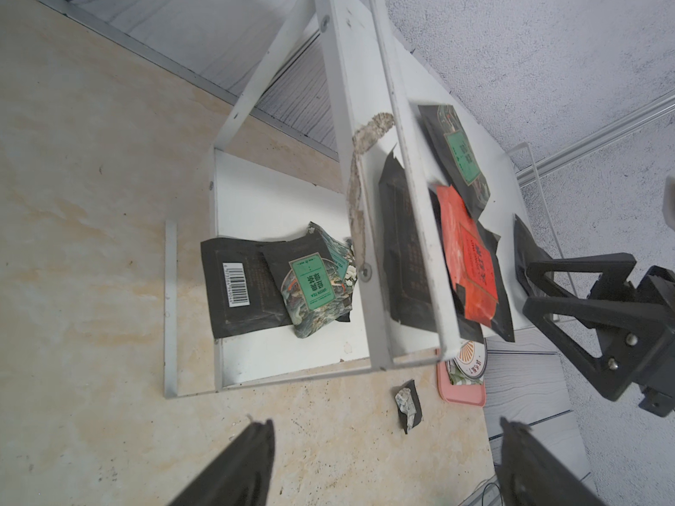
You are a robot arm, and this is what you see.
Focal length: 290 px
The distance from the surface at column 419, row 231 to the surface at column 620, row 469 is 0.862 m.
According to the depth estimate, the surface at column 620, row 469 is 0.536 m from the camera.
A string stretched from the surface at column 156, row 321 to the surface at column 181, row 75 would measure 0.338 m.
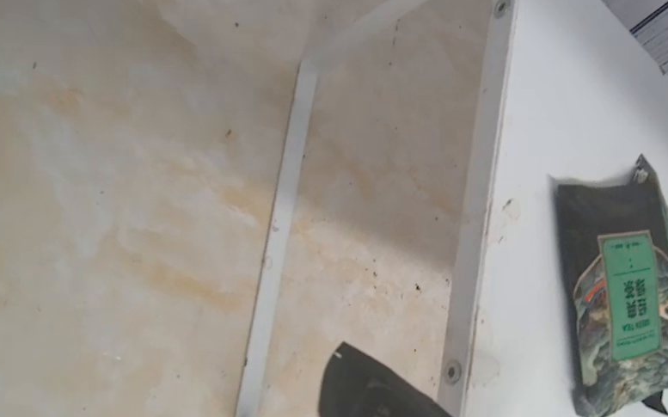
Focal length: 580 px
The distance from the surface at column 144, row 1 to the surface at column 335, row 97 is 0.111 m.
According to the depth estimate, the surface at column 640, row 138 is 0.262 m from the camera.
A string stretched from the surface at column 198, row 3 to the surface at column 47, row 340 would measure 0.174 m.
